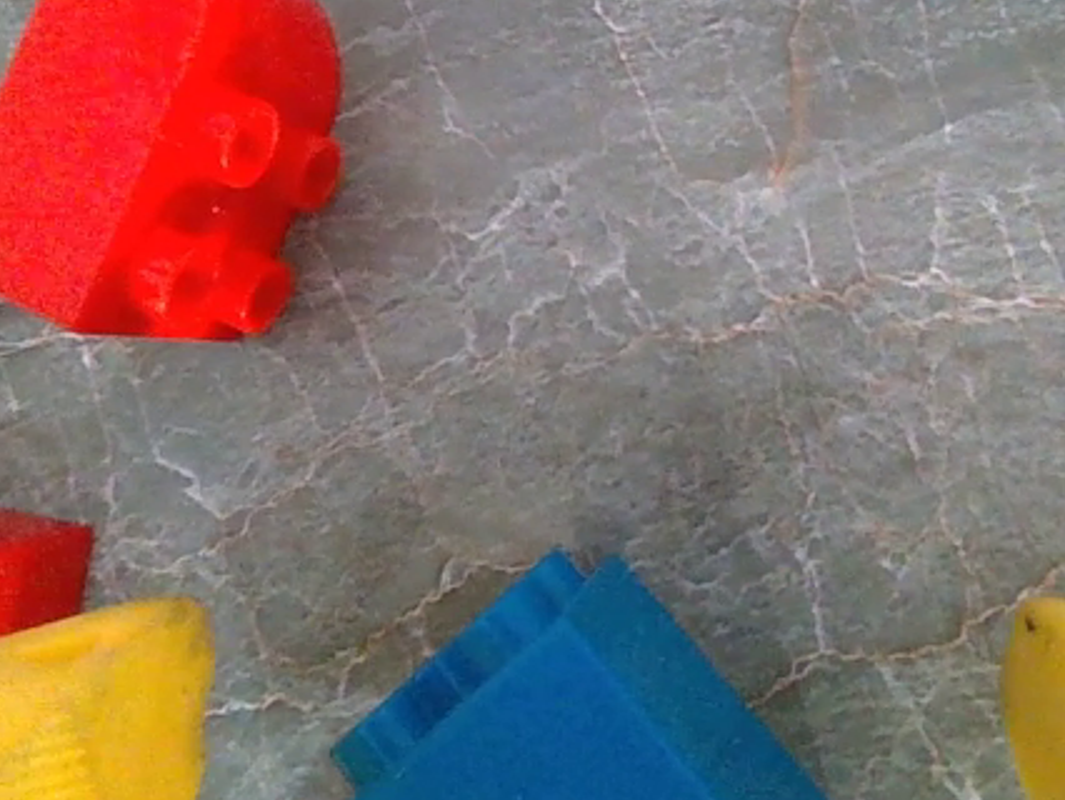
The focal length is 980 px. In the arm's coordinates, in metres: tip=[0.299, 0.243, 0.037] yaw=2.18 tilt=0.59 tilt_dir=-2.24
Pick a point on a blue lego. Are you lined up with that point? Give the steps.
Blue lego: pixel (633, 778)
Going straight down, the gripper lands at: (609, 646)
Gap right in the picture ≈ 0.004 m
Gap up in the picture ≈ -0.008 m
Picture right, in the arm's axes = (cos(yaw), sin(yaw)) = (cos(2.18), sin(2.18)) = (-0.572, 0.820)
Picture up, in the arm's axes = (-sin(yaw), cos(yaw)) = (-0.820, -0.572)
Move = gap right · picture right + gap up · picture up = 0.004 · (-0.572, 0.820) + (-0.008) · (-0.820, -0.572) = (0.004, 0.008) m
Goal = tip + move = (0.299, 0.243) + (0.004, 0.008) = (0.303, 0.251) m
Length of the move = √(0.004² + 0.008²) = 0.009 m
Lined up (within 0.02 m)? 0.009 < 0.02, so yes
